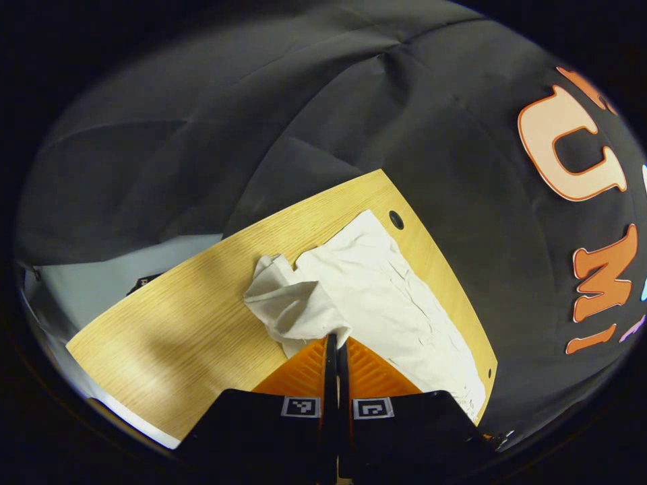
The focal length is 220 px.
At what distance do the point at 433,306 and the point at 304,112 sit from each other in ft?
1.994

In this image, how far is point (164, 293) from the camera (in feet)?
0.545

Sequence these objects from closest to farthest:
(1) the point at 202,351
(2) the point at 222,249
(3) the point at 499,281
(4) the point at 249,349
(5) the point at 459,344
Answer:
(1) the point at 202,351
(4) the point at 249,349
(2) the point at 222,249
(5) the point at 459,344
(3) the point at 499,281

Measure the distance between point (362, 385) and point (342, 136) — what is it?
59.3 cm

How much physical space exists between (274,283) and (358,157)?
20.10 inches

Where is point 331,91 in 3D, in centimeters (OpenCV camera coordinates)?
(1.0, -40.0, 38.5)

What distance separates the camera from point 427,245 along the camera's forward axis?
597mm

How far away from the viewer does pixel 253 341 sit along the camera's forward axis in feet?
0.659

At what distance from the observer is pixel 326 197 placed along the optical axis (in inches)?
15.90

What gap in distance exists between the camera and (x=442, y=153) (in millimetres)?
465

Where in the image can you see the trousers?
(291, 303)

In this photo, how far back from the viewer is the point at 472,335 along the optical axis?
557mm

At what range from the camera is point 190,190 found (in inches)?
20.61

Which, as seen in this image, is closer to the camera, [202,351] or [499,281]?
[202,351]

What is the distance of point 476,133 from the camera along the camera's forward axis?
364mm

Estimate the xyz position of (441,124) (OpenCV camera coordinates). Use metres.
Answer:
(0.293, -0.345, 0.411)

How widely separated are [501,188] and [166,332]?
71.0 cm
